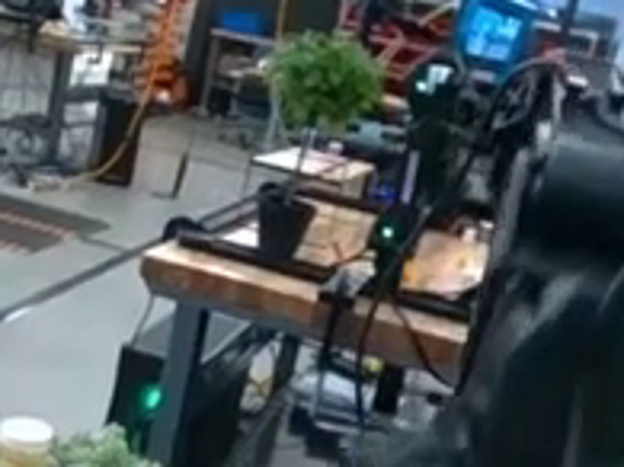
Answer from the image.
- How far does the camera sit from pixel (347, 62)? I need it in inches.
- 79.1in
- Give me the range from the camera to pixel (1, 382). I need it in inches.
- 123.1in
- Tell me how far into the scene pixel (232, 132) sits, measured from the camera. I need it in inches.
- 214.5in
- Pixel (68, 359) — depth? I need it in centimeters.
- 344.0cm
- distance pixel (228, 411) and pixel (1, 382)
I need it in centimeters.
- 99.8cm
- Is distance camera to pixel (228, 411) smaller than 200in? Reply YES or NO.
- YES
